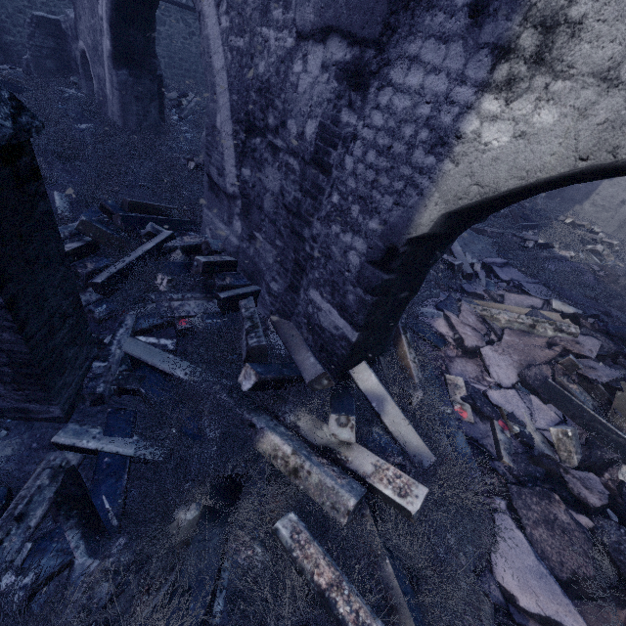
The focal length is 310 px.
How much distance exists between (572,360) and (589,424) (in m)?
0.91

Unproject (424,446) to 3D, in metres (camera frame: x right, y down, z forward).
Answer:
(1.03, 1.23, 2.87)

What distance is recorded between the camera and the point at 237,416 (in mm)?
2686

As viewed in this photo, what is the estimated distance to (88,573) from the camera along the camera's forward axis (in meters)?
1.88

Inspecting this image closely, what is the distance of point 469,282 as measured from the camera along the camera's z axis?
6.46 m

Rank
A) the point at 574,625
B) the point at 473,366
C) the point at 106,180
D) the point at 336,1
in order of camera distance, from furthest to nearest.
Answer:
1. the point at 106,180
2. the point at 473,366
3. the point at 574,625
4. the point at 336,1

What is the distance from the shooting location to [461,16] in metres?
1.64

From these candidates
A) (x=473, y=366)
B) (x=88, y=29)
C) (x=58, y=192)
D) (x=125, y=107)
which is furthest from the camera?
(x=88, y=29)

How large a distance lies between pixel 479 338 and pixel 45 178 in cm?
742

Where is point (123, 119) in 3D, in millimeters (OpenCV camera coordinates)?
(-4193, -4279, 6934)

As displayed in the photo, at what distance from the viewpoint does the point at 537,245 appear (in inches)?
350

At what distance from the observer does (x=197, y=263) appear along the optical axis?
12.7 feet

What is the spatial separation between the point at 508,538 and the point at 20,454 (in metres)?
3.92

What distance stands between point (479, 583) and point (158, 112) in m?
10.3

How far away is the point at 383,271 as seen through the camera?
7.98ft

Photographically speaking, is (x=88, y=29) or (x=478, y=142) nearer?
(x=478, y=142)

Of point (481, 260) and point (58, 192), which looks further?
point (481, 260)

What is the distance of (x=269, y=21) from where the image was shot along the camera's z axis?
266cm

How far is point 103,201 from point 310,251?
3226 millimetres

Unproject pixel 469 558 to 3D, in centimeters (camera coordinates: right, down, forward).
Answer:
(126, 196, 251)

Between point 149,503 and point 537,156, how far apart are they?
3.20 m

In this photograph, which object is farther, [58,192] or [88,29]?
[88,29]

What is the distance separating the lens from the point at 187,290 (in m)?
4.00
